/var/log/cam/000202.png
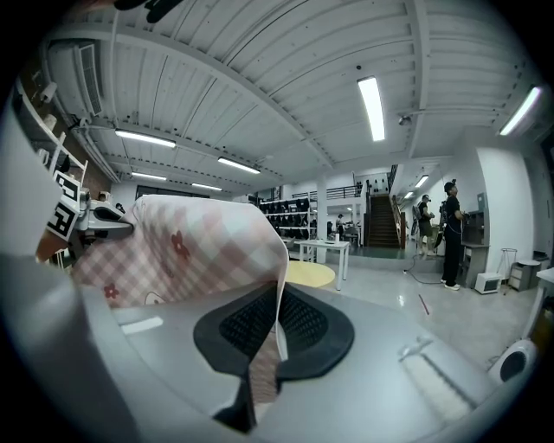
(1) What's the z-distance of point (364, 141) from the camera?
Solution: 2.20 m
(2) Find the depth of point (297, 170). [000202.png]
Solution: 4.01 m
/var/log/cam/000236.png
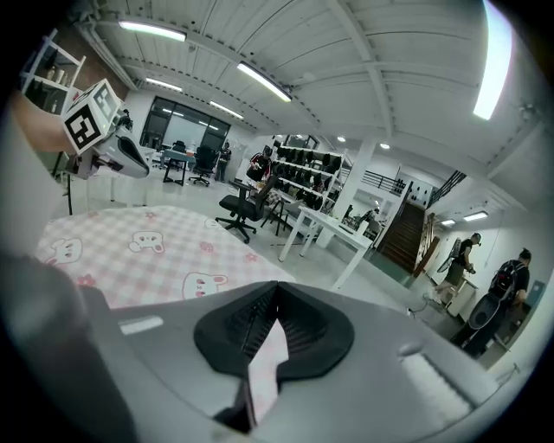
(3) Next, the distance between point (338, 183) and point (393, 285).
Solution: 2.25 m
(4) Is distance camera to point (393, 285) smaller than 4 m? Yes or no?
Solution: Yes
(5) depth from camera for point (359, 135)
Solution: 2.30 m
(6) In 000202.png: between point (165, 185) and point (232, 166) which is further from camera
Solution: Point (165, 185)
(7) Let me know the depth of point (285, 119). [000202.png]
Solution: 1.70 m
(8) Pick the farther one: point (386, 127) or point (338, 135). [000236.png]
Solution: Point (338, 135)
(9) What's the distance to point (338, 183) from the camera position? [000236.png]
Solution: 2.51 m
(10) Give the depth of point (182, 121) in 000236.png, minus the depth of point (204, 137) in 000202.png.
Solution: 1.77 m
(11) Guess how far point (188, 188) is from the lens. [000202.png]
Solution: 5.58 m
